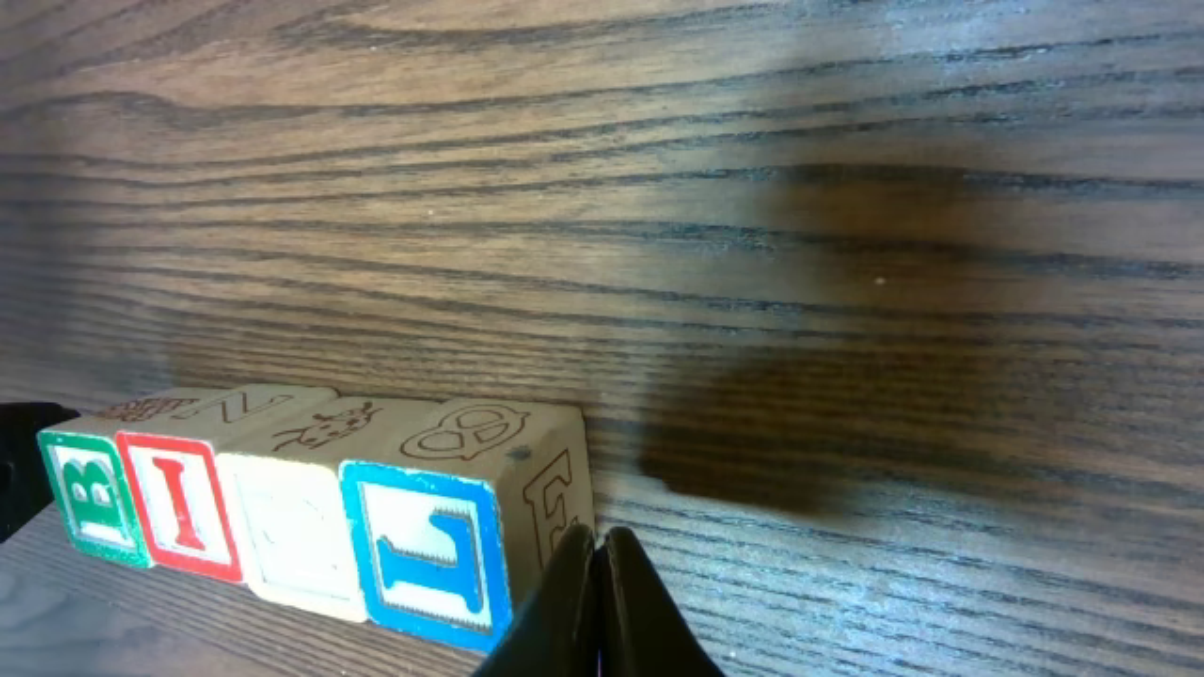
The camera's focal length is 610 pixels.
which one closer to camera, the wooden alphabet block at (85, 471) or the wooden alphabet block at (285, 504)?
The wooden alphabet block at (285, 504)
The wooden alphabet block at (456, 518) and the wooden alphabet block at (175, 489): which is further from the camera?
The wooden alphabet block at (175, 489)
